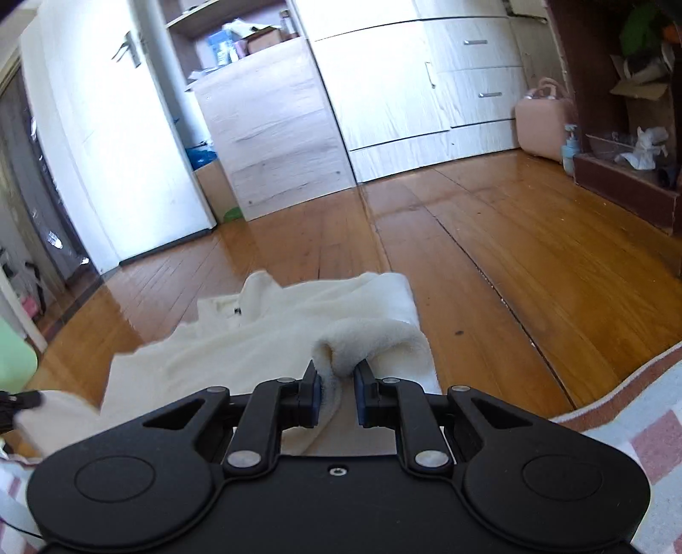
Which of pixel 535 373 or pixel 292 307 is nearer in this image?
pixel 535 373

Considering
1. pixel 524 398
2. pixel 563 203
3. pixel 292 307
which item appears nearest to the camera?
pixel 524 398

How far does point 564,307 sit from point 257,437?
40.9cm

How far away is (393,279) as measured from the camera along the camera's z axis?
1.406ft

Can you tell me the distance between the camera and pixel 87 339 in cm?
75.6

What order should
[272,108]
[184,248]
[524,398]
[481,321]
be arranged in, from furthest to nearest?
[184,248], [272,108], [481,321], [524,398]

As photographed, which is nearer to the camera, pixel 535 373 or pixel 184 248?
pixel 535 373

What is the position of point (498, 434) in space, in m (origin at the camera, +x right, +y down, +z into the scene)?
(0.037, 0.032, 0.061)

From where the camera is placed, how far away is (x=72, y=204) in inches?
50.48

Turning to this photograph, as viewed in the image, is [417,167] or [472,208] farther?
[417,167]

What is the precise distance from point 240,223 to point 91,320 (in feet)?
2.240

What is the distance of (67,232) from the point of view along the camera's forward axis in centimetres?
177.9

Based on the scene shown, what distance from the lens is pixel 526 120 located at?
845 millimetres

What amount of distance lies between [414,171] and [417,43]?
0.490 meters

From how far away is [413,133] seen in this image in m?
1.003

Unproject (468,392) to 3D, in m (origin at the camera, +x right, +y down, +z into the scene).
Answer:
(0.039, 0.029, 0.086)

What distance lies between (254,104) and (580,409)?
1.156m

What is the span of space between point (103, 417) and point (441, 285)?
571 mm

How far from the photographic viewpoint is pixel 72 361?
26.18 inches

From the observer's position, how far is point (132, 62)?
815 mm

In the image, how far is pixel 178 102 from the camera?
3.386 feet

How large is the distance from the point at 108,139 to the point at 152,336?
1105 mm

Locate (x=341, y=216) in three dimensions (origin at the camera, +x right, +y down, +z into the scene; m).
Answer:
(0.012, -0.216, 0.850)
